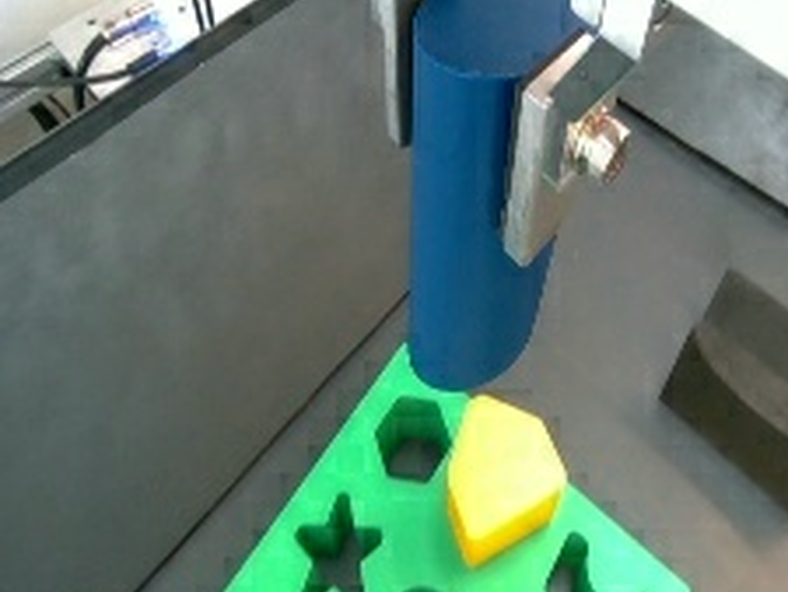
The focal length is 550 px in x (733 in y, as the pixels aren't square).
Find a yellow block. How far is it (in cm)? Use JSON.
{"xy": [506, 471], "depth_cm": 31.9}
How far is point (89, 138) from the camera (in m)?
0.386
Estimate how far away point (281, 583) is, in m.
0.340
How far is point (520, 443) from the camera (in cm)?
32.8
